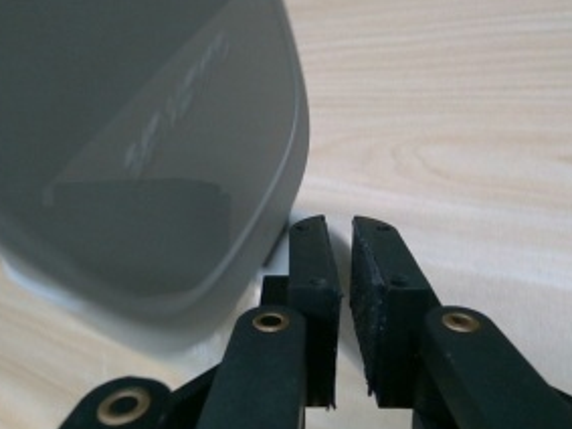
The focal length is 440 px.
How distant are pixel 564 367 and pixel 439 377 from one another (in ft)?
0.41

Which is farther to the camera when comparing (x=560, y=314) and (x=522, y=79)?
(x=522, y=79)

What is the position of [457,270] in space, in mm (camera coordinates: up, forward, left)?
(-25, 193, -77)

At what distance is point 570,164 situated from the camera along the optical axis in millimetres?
203

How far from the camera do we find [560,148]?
210mm

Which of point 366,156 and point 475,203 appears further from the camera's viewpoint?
point 366,156

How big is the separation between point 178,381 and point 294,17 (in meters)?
0.31

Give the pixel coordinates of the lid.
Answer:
[104, 146]

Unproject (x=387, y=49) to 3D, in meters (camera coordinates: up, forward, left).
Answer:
(0.115, 0.307, -0.071)

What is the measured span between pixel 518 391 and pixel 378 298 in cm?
2.8

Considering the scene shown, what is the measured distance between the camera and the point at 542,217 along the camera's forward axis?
0.19 m

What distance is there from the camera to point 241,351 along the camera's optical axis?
6.4 centimetres

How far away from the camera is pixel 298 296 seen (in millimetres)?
78

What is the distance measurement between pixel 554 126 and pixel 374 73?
11.9cm

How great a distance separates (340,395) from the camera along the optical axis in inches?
7.03

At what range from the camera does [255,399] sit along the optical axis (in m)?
0.05

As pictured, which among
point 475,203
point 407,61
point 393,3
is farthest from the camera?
point 393,3

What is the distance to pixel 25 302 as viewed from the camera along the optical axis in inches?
11.24
